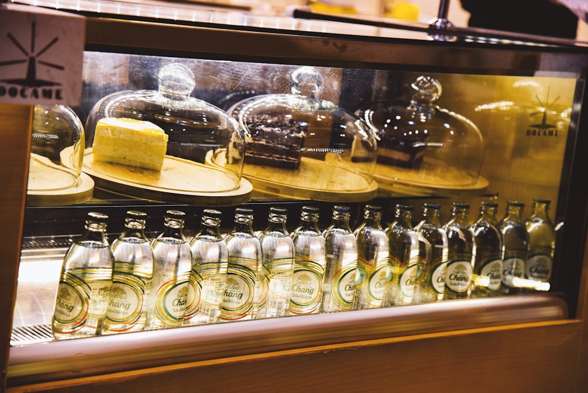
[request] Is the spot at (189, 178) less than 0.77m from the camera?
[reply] No.
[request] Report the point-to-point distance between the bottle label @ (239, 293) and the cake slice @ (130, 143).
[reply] Approx. 0.29m.
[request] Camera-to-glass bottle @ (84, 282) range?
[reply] Approx. 1.53m.
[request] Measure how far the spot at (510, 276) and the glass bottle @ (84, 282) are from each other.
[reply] Approx. 0.86m.
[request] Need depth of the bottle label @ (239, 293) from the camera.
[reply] Approx. 1.67m.
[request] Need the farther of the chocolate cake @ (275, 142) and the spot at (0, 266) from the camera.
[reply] The chocolate cake @ (275, 142).
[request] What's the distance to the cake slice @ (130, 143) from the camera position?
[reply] Approx. 1.64m.
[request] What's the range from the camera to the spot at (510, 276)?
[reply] Approx. 2.00m.
